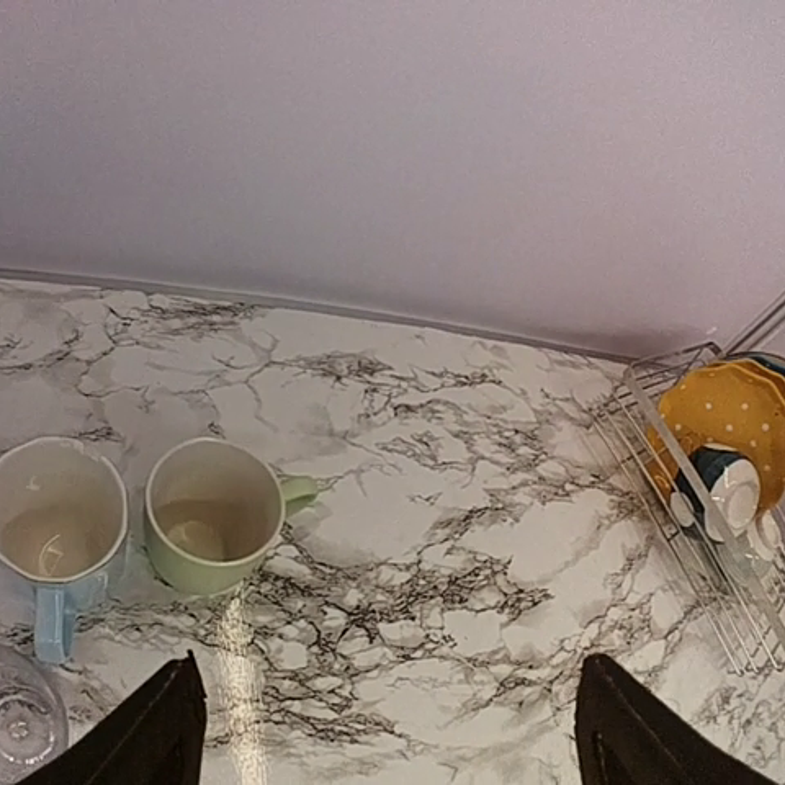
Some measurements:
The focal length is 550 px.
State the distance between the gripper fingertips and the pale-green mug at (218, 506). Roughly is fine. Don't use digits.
twelve inches
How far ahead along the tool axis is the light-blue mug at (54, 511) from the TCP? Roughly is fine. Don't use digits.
seven inches
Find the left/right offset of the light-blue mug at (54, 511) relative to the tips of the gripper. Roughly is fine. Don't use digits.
left: eight inches
